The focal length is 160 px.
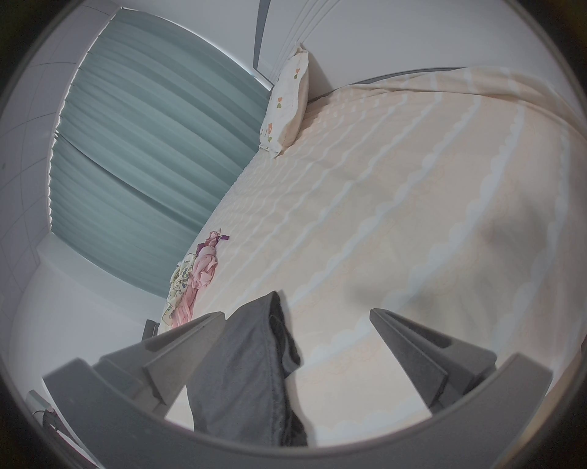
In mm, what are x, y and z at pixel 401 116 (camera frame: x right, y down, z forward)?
(192, -211, 205)

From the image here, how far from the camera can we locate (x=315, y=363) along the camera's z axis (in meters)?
0.132

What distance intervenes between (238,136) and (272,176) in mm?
1160

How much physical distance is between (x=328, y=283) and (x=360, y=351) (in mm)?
78

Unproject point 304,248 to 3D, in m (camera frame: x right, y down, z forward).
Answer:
(0.016, 0.020, 0.231)

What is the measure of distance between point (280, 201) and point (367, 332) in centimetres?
30.9

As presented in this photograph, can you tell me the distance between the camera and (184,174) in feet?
4.319

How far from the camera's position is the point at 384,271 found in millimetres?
132

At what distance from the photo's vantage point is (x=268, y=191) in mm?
450

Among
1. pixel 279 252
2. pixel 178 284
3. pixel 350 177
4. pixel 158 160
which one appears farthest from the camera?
pixel 158 160

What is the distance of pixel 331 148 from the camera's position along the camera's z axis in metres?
0.313

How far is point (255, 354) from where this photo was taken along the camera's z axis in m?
0.162

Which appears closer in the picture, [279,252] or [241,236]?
[279,252]

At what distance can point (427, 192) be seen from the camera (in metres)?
0.130

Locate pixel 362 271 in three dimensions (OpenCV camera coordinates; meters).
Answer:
(0.069, 0.037, 0.149)

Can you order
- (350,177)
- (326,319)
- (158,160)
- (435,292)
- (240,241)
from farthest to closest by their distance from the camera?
(158,160)
(240,241)
(350,177)
(326,319)
(435,292)

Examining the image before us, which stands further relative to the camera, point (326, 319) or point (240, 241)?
point (240, 241)

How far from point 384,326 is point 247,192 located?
0.662 metres

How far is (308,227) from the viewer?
0.247 meters

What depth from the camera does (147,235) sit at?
1.514m

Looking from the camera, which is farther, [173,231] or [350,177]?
[173,231]

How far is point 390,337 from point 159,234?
88.23 inches
